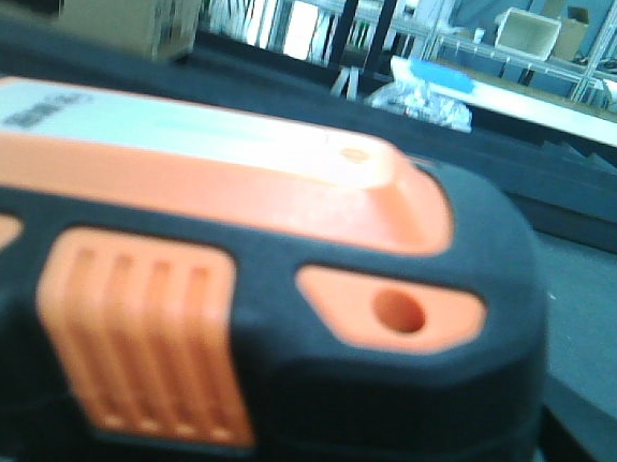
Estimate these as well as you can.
viewer distance to point [402, 384] (inches):
3.2
point [123, 84] depth value (inches):
27.2
distance camera to point [593, 339] (inches):
19.9
front-most of point [302, 259], point [356, 323]:
point [302, 259]
